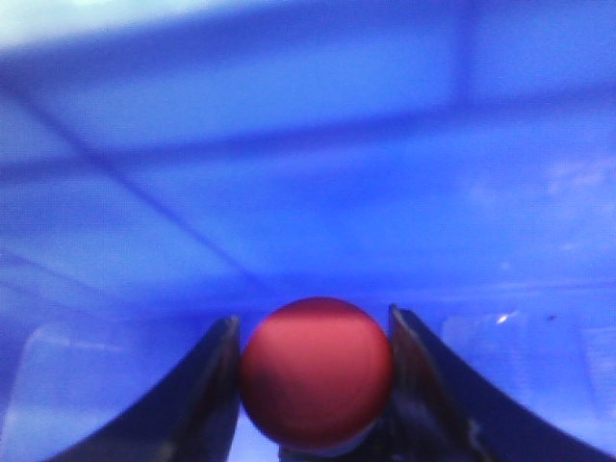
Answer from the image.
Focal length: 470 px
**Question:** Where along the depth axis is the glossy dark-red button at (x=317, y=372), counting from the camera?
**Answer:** About 106mm.

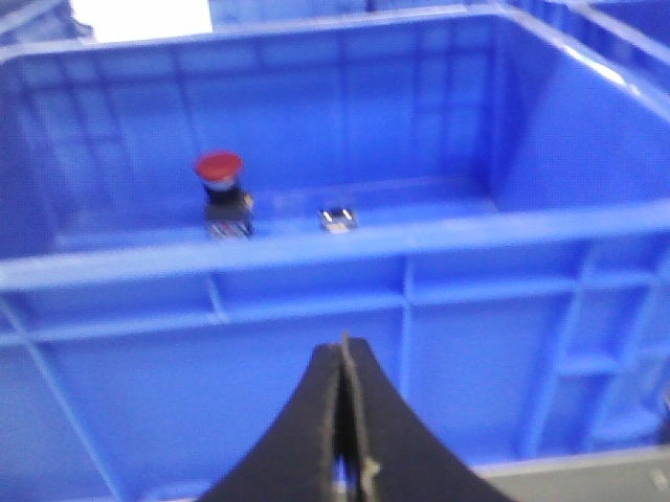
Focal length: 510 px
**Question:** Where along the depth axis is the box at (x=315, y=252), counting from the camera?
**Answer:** About 166mm.

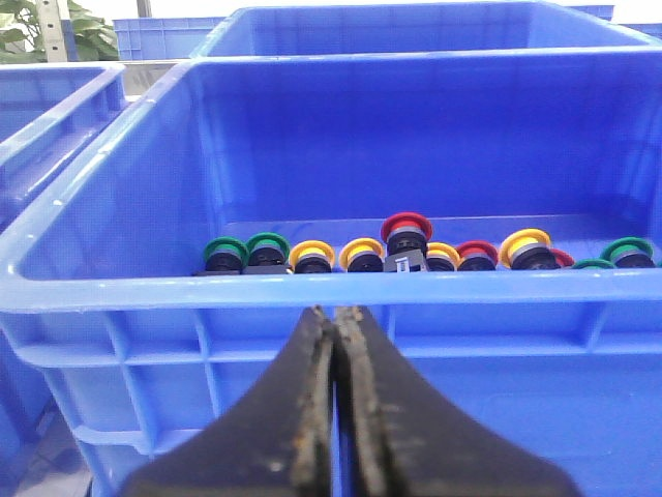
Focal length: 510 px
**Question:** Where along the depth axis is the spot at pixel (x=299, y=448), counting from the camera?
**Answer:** About 62mm.

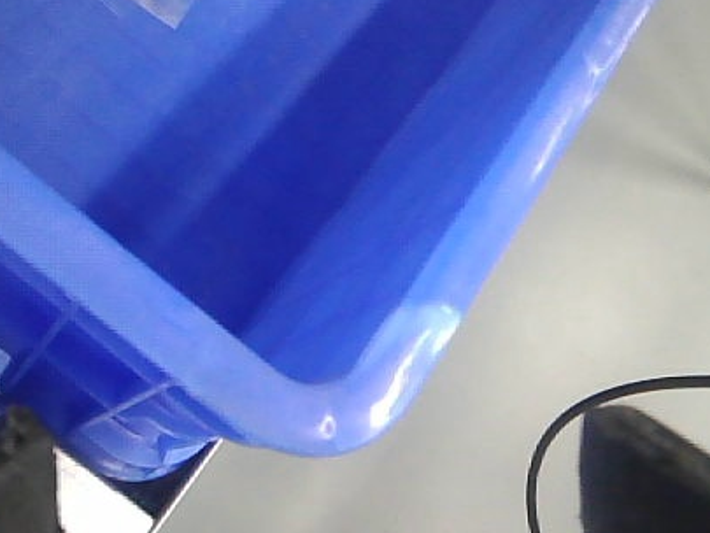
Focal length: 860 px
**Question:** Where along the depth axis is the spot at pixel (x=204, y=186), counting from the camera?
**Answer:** About 361mm.

